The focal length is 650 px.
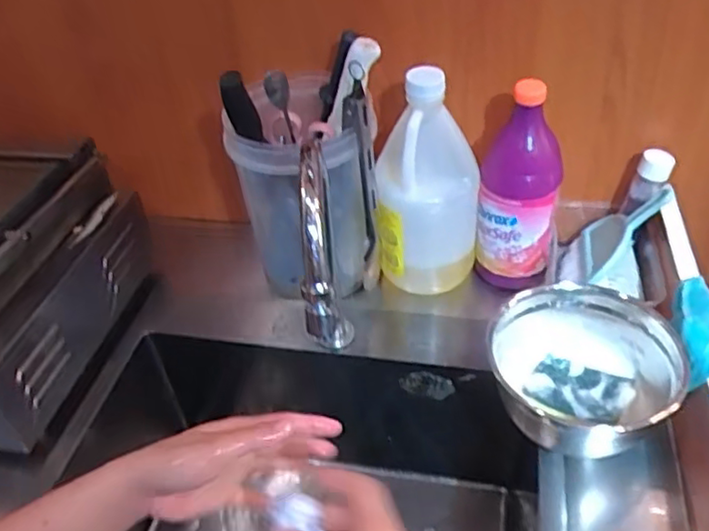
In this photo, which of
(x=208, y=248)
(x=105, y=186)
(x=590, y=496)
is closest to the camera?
(x=590, y=496)

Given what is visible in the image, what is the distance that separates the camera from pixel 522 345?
652 millimetres

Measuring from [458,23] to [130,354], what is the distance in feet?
1.880

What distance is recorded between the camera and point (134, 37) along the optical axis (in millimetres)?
785

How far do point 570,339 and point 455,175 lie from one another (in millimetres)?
207

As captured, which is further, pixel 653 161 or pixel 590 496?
pixel 653 161

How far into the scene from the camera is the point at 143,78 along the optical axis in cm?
82.8

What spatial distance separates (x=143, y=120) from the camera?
870 millimetres

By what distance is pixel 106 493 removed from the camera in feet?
1.372

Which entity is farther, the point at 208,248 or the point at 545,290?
the point at 208,248

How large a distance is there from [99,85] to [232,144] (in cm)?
29.2

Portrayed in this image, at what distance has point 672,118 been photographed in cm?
74.0

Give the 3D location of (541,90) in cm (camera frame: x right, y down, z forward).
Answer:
(18.5, -17.3, 64.3)

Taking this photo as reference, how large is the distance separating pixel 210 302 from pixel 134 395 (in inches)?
5.74

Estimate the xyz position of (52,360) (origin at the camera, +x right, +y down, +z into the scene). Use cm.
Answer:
(-30.8, 9.7, 66.3)

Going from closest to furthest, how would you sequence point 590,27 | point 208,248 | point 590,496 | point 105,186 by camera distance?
point 590,496, point 590,27, point 105,186, point 208,248

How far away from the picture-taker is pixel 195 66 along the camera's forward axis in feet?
2.614

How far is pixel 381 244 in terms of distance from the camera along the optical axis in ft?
2.522

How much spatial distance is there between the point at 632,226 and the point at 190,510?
542mm

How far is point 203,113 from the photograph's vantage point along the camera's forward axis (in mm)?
841

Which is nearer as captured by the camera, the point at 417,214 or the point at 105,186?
the point at 417,214

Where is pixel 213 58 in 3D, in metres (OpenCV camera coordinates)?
(-0.171, -0.251, 0.789)

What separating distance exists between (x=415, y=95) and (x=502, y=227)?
0.183 metres
